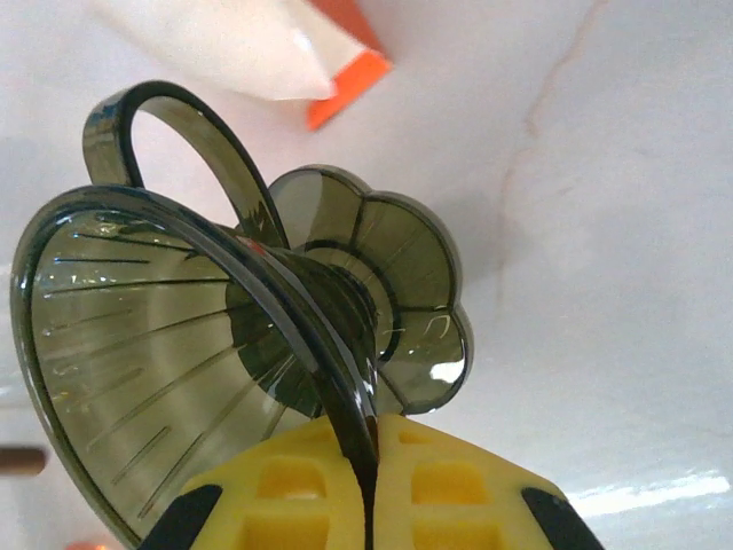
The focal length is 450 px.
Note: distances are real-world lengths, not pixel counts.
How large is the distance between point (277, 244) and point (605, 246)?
0.126m

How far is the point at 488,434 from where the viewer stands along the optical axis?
0.658 ft

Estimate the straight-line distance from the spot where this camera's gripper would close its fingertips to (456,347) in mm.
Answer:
52

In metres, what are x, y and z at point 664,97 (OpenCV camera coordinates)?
(0.108, -0.064, 0.160)

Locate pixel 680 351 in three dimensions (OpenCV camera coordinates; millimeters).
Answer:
(116, 28, 163)

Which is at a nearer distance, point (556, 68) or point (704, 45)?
point (704, 45)

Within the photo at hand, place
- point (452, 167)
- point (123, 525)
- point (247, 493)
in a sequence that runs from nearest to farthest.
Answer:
1. point (247, 493)
2. point (123, 525)
3. point (452, 167)

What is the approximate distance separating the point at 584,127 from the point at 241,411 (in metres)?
0.162

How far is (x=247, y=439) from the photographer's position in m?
0.135

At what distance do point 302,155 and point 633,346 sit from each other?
177 millimetres

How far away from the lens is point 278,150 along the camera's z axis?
24.7cm

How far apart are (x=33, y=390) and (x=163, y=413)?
3.3 centimetres

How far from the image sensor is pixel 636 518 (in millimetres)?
174

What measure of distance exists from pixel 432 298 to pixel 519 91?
10.4 cm

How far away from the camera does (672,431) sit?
0.166 meters

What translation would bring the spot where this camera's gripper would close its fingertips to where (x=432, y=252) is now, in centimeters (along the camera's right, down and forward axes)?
(1.9, -4.0, 4.2)

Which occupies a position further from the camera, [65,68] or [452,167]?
[65,68]

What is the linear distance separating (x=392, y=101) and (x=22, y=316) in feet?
0.554

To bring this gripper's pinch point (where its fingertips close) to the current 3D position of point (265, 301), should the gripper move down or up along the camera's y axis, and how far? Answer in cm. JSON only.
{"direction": "up", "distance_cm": 3.0}

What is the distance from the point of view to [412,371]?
5.55 inches

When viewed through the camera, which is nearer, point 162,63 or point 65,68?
point 162,63

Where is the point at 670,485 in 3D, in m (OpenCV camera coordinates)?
(0.115, 0.079, 0.167)

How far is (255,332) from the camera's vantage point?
14.1 cm

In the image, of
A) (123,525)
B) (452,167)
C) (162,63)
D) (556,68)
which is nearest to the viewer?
(123,525)

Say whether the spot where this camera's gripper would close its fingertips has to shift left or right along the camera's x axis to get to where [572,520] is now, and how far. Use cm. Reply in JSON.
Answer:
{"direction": "right", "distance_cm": 2.4}

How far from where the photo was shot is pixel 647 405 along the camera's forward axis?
0.169m

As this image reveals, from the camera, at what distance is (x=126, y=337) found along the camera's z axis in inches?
4.92
